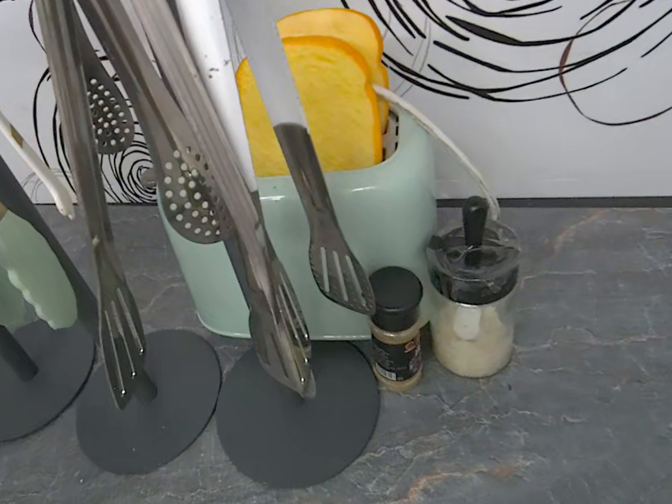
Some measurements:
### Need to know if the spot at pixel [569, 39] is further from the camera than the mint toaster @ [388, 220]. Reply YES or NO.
YES

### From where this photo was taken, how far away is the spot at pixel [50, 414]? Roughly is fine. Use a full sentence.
The spot at pixel [50, 414] sits 0.47 meters from the camera.

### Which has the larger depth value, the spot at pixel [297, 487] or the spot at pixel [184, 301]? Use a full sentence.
Of the spot at pixel [297, 487] and the spot at pixel [184, 301], the one sitting further away is the spot at pixel [184, 301].

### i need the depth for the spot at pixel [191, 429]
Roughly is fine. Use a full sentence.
The camera sees the spot at pixel [191, 429] at a depth of 0.45 meters.

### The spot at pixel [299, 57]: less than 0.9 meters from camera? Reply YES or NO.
YES

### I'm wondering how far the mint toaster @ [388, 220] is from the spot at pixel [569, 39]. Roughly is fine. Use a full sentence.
Measured in 3D, the distance from the spot at pixel [569, 39] to the mint toaster @ [388, 220] is 0.26 meters.

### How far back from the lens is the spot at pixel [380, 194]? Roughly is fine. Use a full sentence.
The distance between the camera and the spot at pixel [380, 194] comes out to 0.38 meters.

